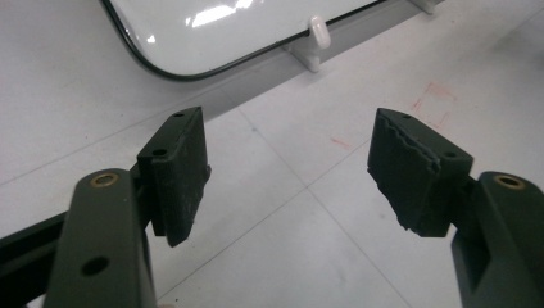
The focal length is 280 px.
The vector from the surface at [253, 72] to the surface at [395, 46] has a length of 13.7cm.
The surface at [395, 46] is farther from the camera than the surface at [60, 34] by 5.4cm.
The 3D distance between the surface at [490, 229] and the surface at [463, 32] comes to 29.6cm.
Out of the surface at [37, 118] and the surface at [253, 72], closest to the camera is the surface at [37, 118].
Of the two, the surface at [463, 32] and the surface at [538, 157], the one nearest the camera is the surface at [538, 157].
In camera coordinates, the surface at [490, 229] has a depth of 6.2cm.
